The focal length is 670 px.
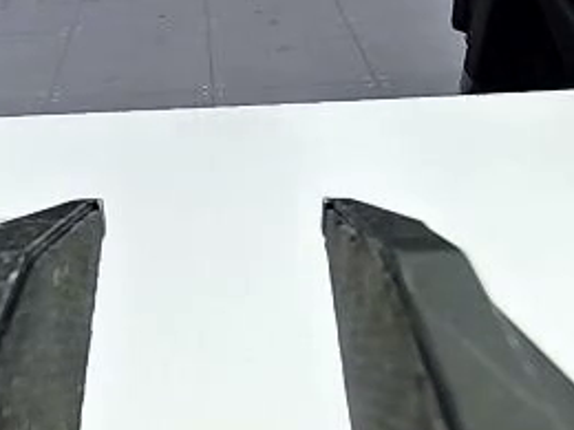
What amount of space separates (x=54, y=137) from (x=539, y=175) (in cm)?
25.8

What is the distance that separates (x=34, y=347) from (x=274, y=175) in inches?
11.06

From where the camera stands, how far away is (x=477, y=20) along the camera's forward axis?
98.3 cm

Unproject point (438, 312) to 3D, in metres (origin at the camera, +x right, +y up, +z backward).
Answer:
(0.014, -0.009, -0.067)

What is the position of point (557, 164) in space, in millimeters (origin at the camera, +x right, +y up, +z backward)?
(138, 27, -360)

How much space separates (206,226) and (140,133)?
8.7 cm

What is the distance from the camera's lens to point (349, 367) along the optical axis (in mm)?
89

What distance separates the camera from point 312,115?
1.271 ft

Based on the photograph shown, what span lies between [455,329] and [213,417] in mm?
192

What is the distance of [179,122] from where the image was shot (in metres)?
0.38

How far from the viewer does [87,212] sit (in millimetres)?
91

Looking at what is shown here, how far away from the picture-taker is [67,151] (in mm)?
355

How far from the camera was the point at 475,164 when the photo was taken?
0.36 m

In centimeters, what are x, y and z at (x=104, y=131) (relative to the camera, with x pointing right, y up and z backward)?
(-10.4, 4.8, -37.1)

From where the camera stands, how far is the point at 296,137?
1.214ft

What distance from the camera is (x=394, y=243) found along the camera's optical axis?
7.6 centimetres
